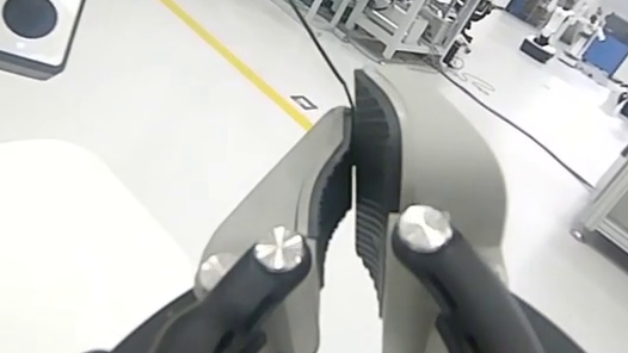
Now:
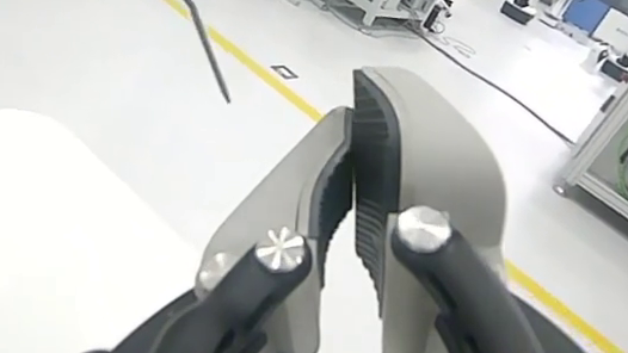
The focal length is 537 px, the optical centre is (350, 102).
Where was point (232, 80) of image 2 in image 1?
[250, 107]
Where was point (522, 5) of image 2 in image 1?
[542, 43]
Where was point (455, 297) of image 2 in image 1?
on the gripper
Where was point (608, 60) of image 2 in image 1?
out of view
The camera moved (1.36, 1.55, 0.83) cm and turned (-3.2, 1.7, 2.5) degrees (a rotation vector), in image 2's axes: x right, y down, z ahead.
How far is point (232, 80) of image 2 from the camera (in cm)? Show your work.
In image 1: (250, 107)
Lens distortion: small
Corrected for the turn = (250, 107) rotated by (3.2, -1.7, -2.5) degrees = (233, 82)
Disparity in y = 82 - 80 = 2 px, too small to triangulate
Estimated depth: about 243.5 cm
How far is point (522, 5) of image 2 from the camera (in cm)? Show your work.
In image 1: (542, 43)
Lens distortion: small
Corrected for the turn = (542, 43) rotated by (3.2, -1.7, -2.5) degrees = (522, 5)
Disparity in x = 522 - 522 = 0 px, too small to triangulate
Estimated depth: about 650.0 cm
